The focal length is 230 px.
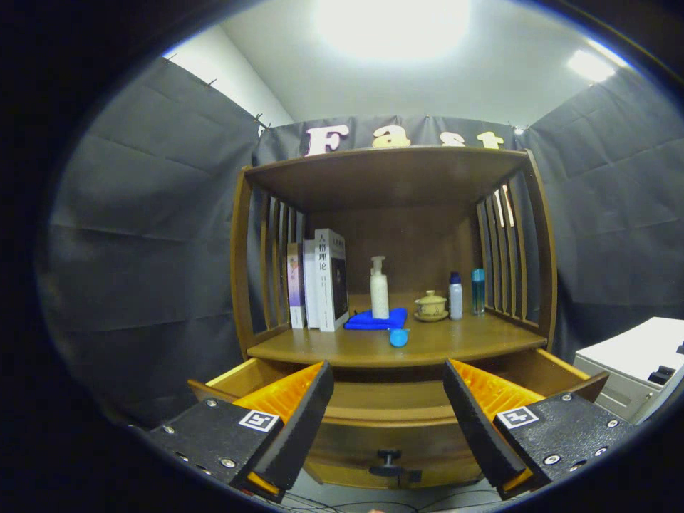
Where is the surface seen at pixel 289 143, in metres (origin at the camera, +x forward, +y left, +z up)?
(1.205, 0.337, 0.755)

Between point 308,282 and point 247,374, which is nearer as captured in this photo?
point 247,374

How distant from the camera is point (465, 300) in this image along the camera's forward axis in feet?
2.006

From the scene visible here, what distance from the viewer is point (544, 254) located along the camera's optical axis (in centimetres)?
28.0

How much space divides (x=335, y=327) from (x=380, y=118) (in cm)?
129.3

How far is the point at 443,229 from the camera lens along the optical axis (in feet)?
2.132

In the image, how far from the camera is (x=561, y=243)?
791 millimetres

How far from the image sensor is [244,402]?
8.5 cm

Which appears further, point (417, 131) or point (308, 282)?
point (417, 131)

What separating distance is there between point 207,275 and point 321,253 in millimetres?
687

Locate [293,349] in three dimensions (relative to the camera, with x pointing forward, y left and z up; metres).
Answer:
(0.391, 0.094, -0.191)

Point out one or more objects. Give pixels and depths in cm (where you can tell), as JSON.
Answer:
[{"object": "countertop", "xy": [478, 338], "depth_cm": 34.8}, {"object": "white pump bottle", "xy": [379, 288], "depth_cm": 57.3}, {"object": "small lidded cup", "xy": [431, 306], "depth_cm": 52.4}, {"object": "drawer", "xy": [389, 406]}, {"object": "small blue ball", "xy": [398, 337], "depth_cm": 37.8}, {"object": "teal bottle", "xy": [478, 291], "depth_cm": 53.1}]

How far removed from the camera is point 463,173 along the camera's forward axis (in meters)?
0.408

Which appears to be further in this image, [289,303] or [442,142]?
[442,142]

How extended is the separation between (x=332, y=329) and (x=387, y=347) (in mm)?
172

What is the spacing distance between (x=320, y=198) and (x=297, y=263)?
0.661 ft

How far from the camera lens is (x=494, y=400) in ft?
0.232

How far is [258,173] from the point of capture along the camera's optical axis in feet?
1.399
